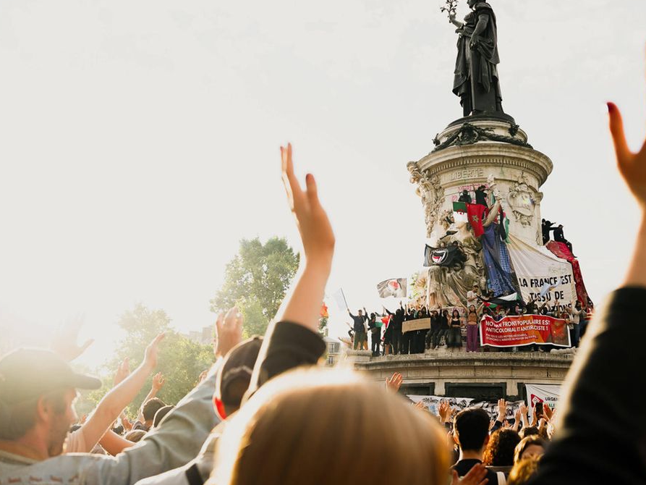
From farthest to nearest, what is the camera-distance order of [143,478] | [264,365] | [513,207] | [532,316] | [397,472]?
[513,207] → [532,316] → [143,478] → [264,365] → [397,472]

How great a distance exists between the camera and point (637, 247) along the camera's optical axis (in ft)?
4.24

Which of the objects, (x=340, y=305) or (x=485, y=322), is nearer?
(x=485, y=322)

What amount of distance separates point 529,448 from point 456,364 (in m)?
18.2

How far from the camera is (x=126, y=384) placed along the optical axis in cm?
363

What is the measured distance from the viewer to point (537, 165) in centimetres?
2703

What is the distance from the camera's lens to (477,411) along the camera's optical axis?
5031mm

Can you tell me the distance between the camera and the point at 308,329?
1967mm

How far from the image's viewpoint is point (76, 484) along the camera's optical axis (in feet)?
8.52

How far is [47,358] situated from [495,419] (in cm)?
1654

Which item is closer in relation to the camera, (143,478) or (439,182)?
(143,478)

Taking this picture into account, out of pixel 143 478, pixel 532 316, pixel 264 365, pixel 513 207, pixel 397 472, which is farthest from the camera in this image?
pixel 513 207

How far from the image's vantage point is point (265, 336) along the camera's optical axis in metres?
2.11

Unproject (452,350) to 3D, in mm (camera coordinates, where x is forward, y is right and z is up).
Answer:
(22794, 4430, -3702)

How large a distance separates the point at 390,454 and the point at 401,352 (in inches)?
935

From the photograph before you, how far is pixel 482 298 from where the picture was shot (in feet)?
80.9

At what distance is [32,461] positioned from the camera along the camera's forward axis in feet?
8.62

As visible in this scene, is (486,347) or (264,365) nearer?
(264,365)

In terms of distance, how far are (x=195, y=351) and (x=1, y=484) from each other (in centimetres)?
4194

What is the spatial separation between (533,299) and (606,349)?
2456 cm

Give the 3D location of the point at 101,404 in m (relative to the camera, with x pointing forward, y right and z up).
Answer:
(3.45, -1.14, -0.83)

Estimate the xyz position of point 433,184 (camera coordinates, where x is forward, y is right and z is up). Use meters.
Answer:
(27.65, 4.58, 2.41)

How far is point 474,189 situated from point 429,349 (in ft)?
22.8
